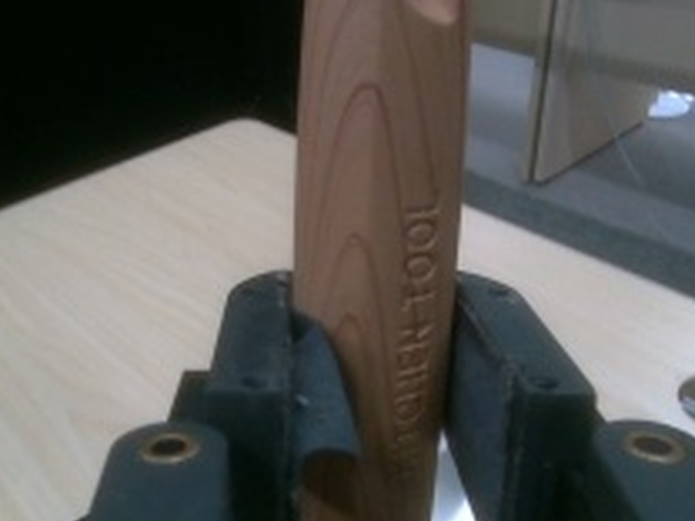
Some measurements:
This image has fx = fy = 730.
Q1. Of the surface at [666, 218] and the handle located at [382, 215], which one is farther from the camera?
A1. surface at [666, 218]

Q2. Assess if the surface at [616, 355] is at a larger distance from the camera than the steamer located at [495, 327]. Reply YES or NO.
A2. not in frame

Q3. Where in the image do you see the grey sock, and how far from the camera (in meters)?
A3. no grey sock visible

